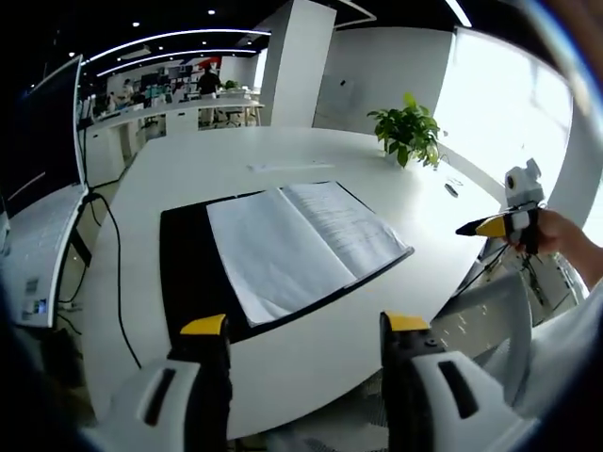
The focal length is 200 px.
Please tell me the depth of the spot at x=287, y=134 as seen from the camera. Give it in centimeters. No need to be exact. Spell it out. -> ninety-seven centimetres
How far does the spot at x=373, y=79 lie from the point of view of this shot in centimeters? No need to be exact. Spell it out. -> two hundred twenty-nine centimetres
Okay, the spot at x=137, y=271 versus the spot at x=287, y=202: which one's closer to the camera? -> the spot at x=137, y=271
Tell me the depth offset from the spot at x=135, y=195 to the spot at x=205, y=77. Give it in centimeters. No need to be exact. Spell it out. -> two hundred sixty-three centimetres
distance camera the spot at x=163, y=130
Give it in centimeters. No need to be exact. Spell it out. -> three hundred twenty-three centimetres
